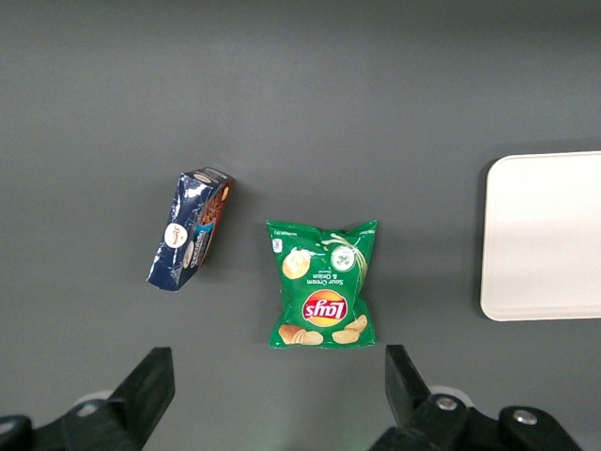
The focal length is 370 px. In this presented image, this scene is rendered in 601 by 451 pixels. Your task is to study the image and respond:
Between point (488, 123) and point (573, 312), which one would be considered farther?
point (573, 312)

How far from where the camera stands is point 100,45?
20.11 inches

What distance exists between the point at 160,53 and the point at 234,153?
0.17m

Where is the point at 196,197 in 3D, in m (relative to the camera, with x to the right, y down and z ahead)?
(-0.131, -0.040, 0.449)

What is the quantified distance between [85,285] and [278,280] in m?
0.31

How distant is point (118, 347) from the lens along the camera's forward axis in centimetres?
60.9

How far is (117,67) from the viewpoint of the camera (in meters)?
0.52

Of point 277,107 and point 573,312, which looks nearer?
point 277,107

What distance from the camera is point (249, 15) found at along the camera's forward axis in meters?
0.50

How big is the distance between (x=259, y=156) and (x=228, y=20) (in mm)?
190

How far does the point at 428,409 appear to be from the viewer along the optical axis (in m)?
0.10

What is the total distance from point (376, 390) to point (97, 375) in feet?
1.58

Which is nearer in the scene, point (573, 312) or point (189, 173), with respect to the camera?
point (189, 173)

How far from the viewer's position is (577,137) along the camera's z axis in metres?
0.53

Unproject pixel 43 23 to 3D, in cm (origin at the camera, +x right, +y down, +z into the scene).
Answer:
(-36.1, -28.7, 50.6)

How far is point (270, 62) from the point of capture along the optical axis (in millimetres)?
514

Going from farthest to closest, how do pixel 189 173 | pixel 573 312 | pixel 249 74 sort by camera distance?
pixel 573 312
pixel 249 74
pixel 189 173

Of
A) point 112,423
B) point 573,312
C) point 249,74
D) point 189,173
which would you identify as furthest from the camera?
point 573,312

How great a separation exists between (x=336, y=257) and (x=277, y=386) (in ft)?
0.88

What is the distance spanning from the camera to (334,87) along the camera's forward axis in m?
0.52

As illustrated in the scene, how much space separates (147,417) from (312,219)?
1.497ft

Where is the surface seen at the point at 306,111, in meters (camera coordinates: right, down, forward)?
(0.005, -0.173, 0.528)

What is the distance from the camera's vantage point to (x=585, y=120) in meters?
0.53
